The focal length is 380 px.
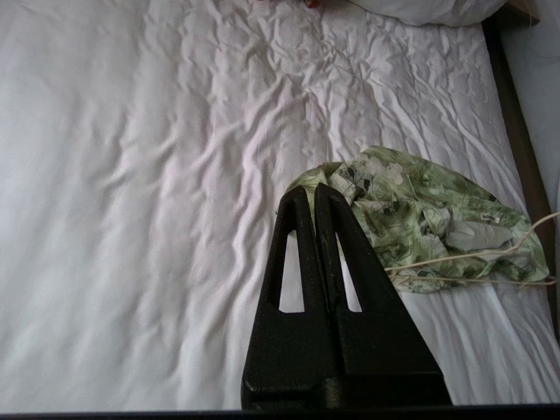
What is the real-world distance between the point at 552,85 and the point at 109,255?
1.766 metres

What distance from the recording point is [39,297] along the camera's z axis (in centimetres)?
43.9

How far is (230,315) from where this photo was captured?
52.8cm

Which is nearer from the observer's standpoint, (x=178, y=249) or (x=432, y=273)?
(x=178, y=249)

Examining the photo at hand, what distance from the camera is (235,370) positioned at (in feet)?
1.649

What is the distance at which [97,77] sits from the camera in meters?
0.581

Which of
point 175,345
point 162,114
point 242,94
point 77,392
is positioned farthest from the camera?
point 242,94

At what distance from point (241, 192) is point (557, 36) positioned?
166.7cm

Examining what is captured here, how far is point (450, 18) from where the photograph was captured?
3.354 ft

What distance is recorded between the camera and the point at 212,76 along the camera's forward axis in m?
0.679

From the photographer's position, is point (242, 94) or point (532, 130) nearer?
point (242, 94)

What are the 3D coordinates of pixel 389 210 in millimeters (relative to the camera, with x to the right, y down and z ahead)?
(193, 0, 667)

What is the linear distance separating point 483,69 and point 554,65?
0.716 meters

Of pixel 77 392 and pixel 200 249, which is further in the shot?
pixel 200 249

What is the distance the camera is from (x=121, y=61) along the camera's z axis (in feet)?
2.002

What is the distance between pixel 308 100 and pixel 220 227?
1.118 ft

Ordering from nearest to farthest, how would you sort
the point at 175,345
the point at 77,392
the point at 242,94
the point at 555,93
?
the point at 77,392
the point at 175,345
the point at 242,94
the point at 555,93

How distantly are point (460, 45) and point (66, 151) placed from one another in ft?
3.455

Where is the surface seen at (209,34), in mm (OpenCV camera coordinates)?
(-134, -334, 713)

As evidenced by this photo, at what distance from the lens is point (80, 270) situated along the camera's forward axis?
0.469m

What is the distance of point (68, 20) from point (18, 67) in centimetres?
12.2

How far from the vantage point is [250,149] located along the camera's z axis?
65.2cm

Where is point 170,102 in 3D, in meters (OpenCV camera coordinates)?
(-0.182, -0.177, 0.621)
